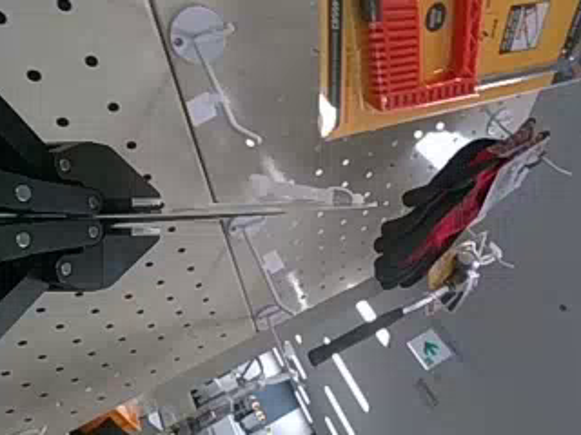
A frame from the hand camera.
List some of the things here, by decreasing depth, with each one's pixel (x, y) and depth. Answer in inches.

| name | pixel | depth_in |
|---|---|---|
| white metal pegboard hook | [498, 120] | 18.1 |
| white metal pegboard hook | [198, 35] | 9.1 |
| red plastic tool | [394, 42] | 7.8 |

